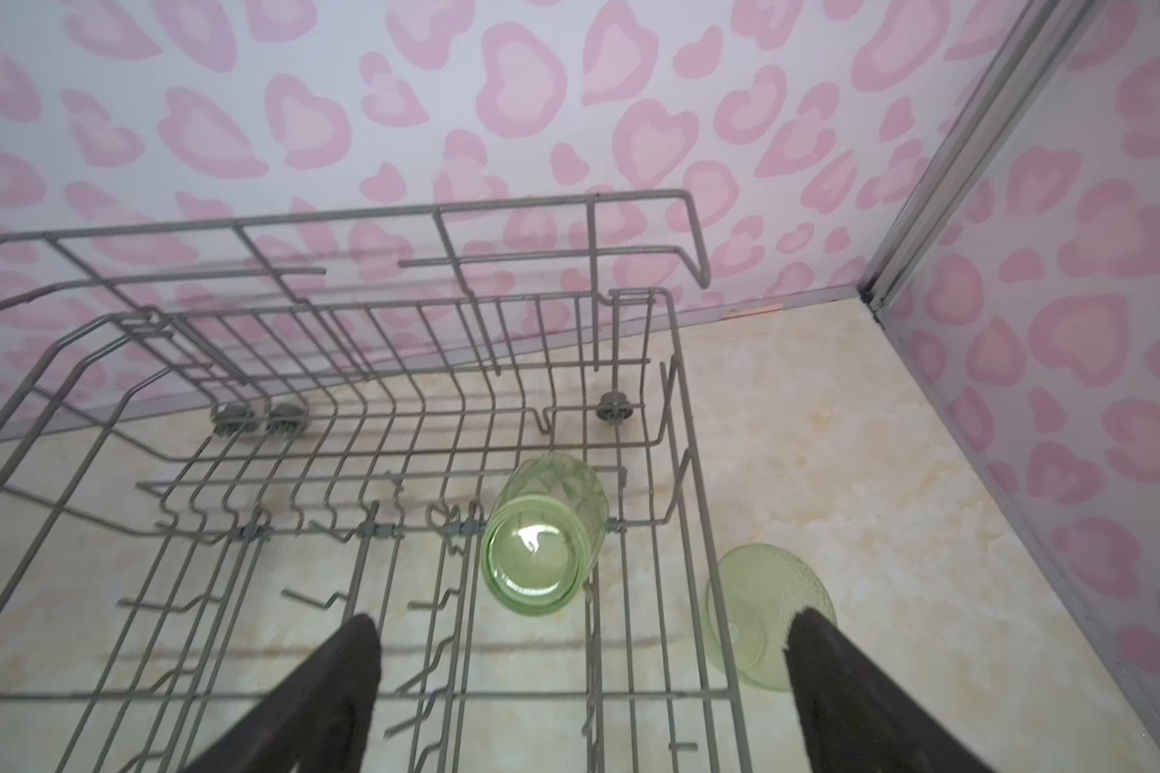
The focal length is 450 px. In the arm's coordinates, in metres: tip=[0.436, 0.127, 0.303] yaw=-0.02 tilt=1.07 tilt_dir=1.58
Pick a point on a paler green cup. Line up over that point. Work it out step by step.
Paler green cup: pixel (545, 529)
Where the gripper would land: (599, 692)
Error right in the picture ≈ -0.026 m
Error up in the picture ≈ 0.070 m
Picture right, in the arm's axes = (cos(yaw), sin(yaw)) = (cos(-0.02), sin(-0.02)) = (1.000, -0.020)
Picture up, in the arm's axes = (-sin(yaw), cos(yaw)) = (0.020, 1.000)
Move = error right × picture right + error up × picture up = -0.026 × (1.000, -0.020) + 0.070 × (0.020, 1.000) = (-0.025, 0.071) m
Goal = tip + move = (0.436, 0.127) + (-0.025, 0.071) = (0.411, 0.198) m
Length of the move = √((-0.025)² + 0.071²) = 0.075 m
Lined up before moving (within 0.02 m)? 0.075 ≥ 0.02, so no
